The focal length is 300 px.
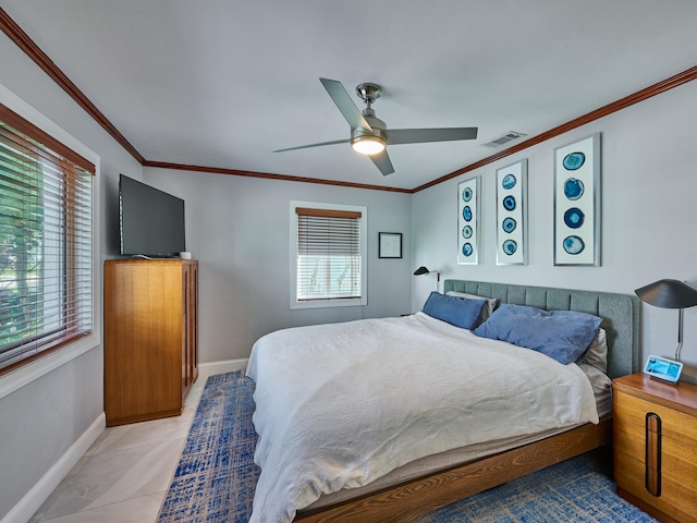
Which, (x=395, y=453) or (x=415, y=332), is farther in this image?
(x=415, y=332)

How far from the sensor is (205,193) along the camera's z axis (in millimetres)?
3637

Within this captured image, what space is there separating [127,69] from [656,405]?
361 cm

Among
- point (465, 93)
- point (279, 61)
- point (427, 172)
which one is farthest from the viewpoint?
point (427, 172)

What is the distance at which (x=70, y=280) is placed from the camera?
2135 mm

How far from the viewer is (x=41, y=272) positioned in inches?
71.0

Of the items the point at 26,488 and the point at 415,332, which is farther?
the point at 415,332

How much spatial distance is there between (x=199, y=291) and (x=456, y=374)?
3059 mm

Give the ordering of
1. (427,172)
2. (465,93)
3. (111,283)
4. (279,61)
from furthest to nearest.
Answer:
(427,172), (111,283), (465,93), (279,61)

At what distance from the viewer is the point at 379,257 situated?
452 centimetres

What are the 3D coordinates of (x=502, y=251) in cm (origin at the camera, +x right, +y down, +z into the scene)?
(164, -11, 316)

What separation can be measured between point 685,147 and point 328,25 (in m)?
2.32

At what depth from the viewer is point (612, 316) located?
2197mm

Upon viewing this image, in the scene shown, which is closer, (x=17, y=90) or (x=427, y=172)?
(x=17, y=90)

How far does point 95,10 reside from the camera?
1.37 m

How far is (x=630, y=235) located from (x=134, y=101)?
147 inches

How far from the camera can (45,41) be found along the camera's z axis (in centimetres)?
157

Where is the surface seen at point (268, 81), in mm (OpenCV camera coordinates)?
(-510, -1148, 1897)

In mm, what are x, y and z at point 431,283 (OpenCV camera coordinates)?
(1193, 320, 4266)

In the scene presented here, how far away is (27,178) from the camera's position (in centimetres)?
168

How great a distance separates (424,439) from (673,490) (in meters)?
1.37

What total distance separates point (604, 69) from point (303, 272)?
3434mm

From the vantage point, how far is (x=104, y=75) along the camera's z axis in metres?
1.86
